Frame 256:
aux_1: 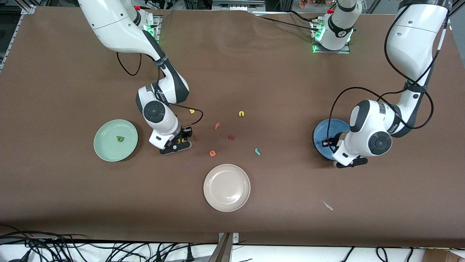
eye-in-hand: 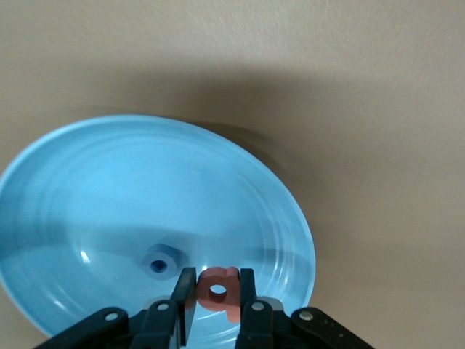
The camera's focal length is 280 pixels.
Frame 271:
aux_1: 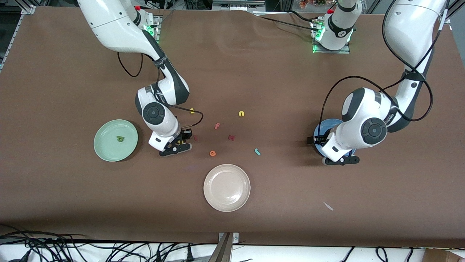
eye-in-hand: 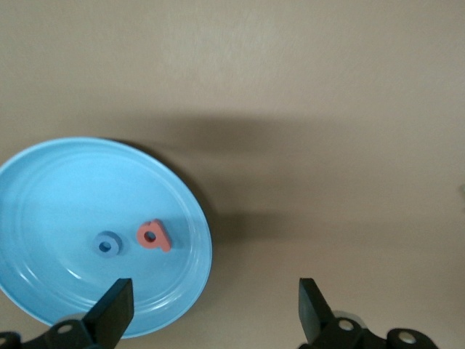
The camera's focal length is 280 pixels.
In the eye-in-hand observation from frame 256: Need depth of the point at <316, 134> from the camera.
161 millimetres
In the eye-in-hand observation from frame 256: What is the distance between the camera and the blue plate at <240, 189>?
165 millimetres
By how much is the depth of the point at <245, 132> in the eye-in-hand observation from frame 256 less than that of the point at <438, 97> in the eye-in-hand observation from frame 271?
80 millimetres
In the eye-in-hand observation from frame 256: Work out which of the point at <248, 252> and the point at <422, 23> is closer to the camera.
The point at <422, 23>
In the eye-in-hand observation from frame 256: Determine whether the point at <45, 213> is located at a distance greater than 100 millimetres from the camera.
Yes
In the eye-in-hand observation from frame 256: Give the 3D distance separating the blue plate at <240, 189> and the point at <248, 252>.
47 millimetres
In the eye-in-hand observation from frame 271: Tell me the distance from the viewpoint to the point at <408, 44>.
227 millimetres
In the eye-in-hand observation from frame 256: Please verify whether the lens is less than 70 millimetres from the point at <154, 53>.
No
